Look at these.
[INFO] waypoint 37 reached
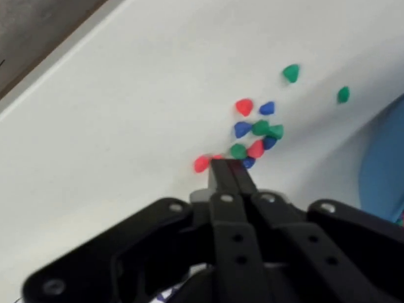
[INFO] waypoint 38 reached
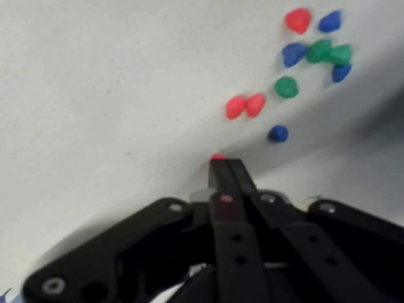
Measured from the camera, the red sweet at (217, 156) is 17.3 centimeters away.
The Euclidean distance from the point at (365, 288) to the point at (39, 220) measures 15.0 centimeters.
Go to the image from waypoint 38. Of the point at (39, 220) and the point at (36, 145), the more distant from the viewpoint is the point at (39, 220).
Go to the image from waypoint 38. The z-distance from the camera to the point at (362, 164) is 19.6 centimeters.
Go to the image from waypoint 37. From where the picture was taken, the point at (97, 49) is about 16.4 centimeters away.
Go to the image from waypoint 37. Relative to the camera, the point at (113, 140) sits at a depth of 19.1 centimeters.
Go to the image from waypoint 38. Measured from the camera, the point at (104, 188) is 17.1 centimeters away.
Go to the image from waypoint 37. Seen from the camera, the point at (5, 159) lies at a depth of 18.4 centimeters.
